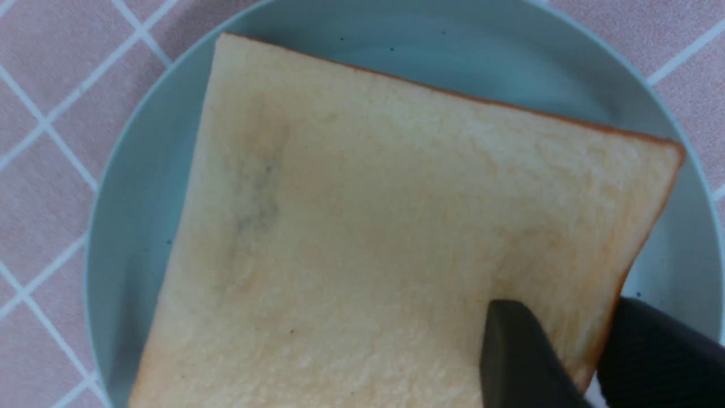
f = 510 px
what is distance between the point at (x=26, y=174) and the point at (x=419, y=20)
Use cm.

I'd say 15.0 cm.

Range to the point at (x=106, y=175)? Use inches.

Looks like 6.2 in.

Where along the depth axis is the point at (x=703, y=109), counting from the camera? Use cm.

The depth is 16.1 cm.

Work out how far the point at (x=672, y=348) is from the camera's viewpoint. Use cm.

Roughly 9.5 cm from the viewpoint.

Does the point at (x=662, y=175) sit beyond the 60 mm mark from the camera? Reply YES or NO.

YES

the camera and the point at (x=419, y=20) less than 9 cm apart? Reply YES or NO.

NO

